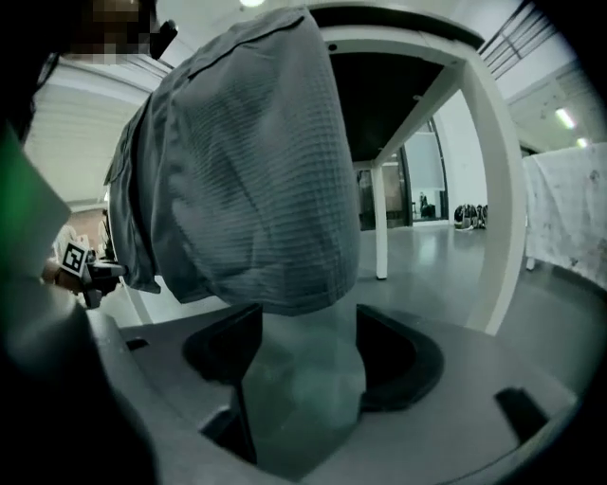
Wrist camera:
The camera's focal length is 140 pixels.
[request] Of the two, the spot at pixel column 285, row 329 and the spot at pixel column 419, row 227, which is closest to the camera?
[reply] The spot at pixel column 285, row 329
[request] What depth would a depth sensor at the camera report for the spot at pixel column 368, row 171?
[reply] Roughly 2.470m
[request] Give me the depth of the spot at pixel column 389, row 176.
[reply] Roughly 2.388m
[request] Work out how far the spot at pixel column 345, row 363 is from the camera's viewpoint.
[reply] Roughly 0.338m
